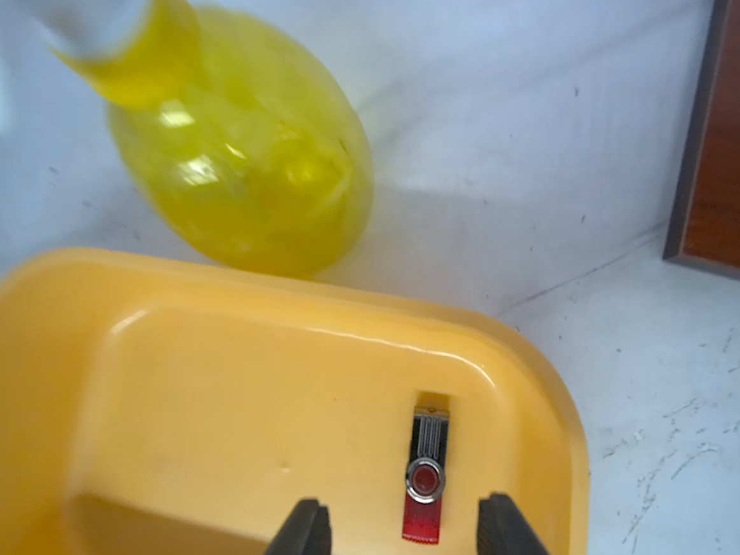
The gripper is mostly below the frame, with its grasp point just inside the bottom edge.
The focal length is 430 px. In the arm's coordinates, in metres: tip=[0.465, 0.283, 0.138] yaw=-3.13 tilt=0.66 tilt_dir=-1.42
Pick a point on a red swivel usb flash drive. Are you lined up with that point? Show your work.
Red swivel usb flash drive: pixel (426, 475)
Spot straight below the gripper: (426, 440)
Gap right in the image ≈ 0.000 m
Gap up in the image ≈ -0.014 m
Image right, in the arm's axes = (cos(yaw), sin(yaw)) = (cos(-3.13), sin(-3.13)) = (-1.000, -0.012)
Image up, in the arm's axes = (-sin(yaw), cos(yaw)) = (0.012, -1.000)
Move = gap right * image right + gap up * image up = 0.000 * (-1.000, -0.012) + (-0.014) * (0.012, -1.000) = (0.000, 0.014) m
Target = tip + move = (0.465, 0.283) + (0.000, 0.014) = (0.465, 0.297) m
Length of the move = sqrt(0.000^2 + 0.014^2) = 0.014 m
Lined up (within 0.02 m)? 0.014 < 0.02, so yes
